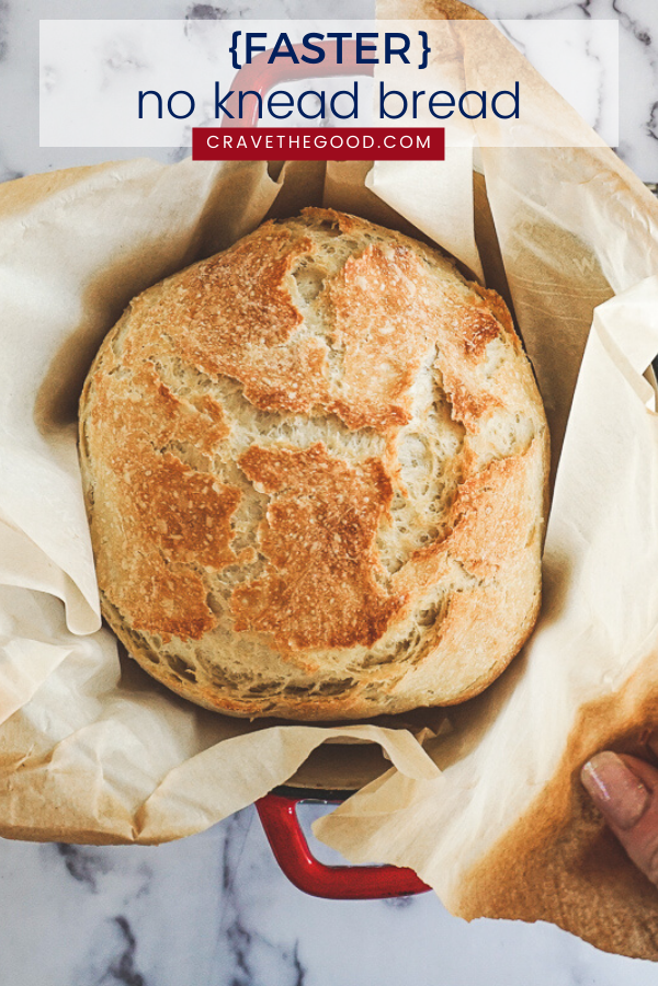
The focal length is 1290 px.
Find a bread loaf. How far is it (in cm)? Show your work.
Location: (317, 476)
Edge pixels: (282, 221), (348, 717)
Size in pixels = √((348 − 282)² + (717 − 221)²) = 500 px
Physical size ≈ 20.0 cm
Distance from the camera = focal length × physical size / size in pixels = 1290 × 20.0 / 500 = 51.6 cm
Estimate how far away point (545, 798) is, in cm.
52.1
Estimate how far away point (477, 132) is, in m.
0.51
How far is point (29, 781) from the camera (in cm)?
50.4
